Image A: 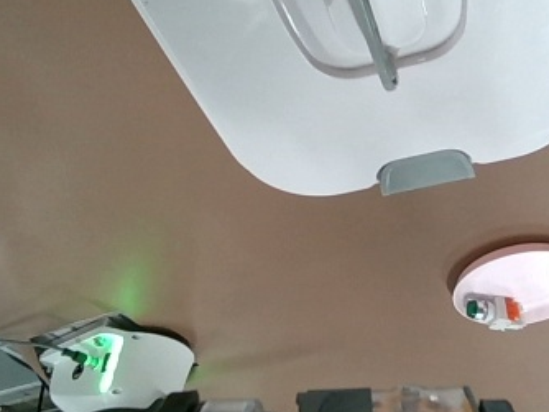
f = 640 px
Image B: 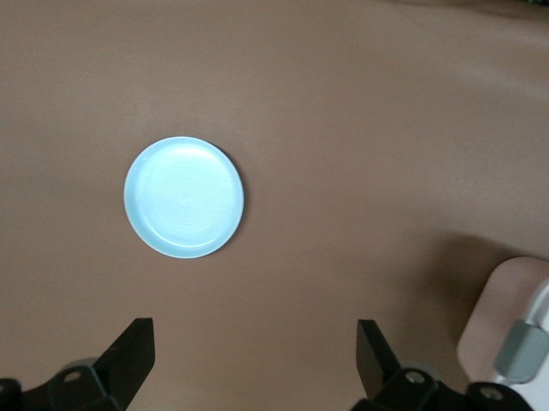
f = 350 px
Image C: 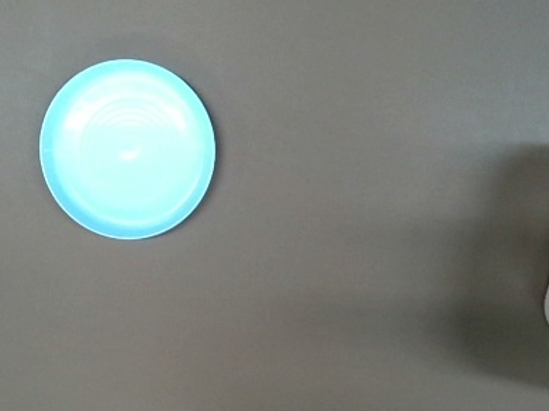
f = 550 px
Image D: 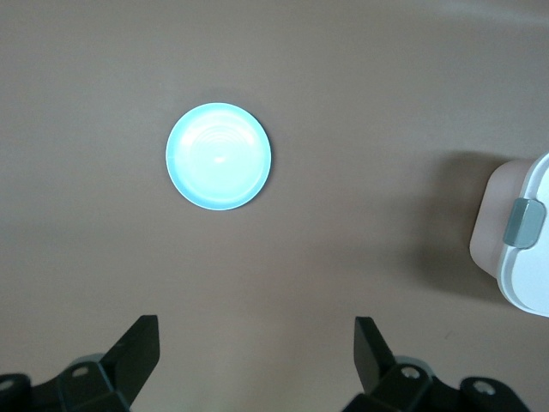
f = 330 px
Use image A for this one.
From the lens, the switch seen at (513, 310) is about 826 mm away.
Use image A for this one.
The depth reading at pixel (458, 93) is 361 mm.
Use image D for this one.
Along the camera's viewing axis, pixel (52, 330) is 661 mm out.
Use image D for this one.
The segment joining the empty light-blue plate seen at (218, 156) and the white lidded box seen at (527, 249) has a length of 483 mm.
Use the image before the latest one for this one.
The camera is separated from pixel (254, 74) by 578 mm.
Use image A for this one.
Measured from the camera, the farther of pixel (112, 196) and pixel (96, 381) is pixel (96, 381).
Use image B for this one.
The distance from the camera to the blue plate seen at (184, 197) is 532 mm.
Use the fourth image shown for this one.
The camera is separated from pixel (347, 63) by 562 mm.
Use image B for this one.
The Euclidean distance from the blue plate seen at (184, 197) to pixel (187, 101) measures 145 mm.
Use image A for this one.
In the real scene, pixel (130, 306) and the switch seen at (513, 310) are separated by 512 mm, point to point.
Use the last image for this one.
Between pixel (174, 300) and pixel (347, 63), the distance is 533 mm.
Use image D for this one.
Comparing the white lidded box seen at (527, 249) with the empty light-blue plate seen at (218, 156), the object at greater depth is the empty light-blue plate.
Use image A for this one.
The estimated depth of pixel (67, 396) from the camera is 919 mm.
